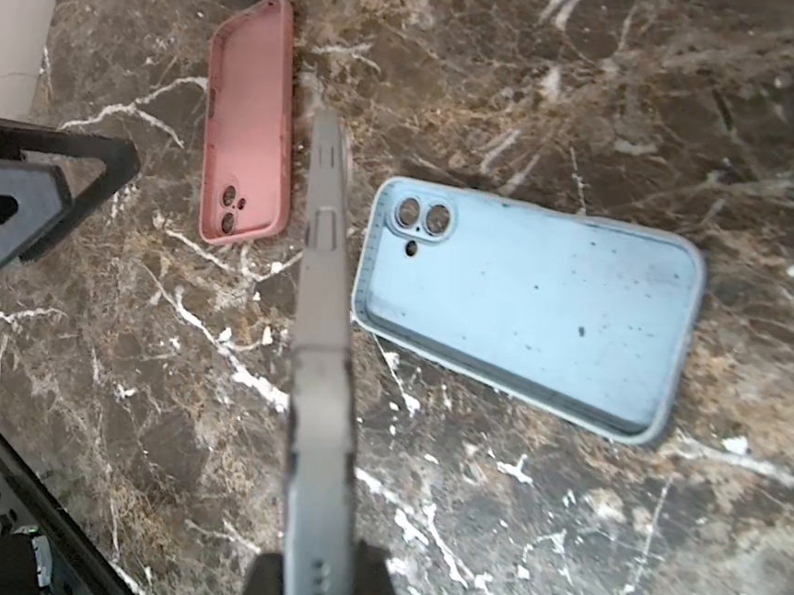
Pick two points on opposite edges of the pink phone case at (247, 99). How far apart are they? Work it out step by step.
True size ~ 15.3 cm
Edge pixels: (243, 240), (250, 7)
Apparent size = sqrt((250 - 243)**2 + (240 - 7)**2) = 233 px
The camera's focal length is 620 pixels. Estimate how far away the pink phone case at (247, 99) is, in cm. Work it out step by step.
Depth = focal length * true size / apparent size = 620 * 15.3 / 233 = 40.7 cm
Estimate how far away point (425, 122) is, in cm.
31.7
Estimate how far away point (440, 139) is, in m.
0.309
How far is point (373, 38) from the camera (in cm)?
35.0
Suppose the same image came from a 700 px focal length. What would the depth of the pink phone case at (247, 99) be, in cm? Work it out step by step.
Depth = focal length * true size / apparent size = 700 * 15.3 / 233 = 46.0 cm
